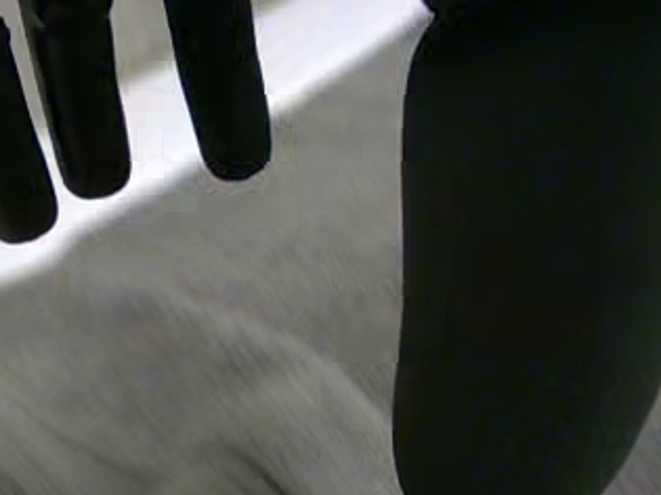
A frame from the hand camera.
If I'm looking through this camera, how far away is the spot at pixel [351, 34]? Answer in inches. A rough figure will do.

26

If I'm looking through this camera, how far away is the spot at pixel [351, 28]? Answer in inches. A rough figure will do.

26

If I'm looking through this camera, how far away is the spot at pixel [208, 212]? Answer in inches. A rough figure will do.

20

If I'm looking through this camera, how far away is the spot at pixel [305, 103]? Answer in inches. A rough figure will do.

23

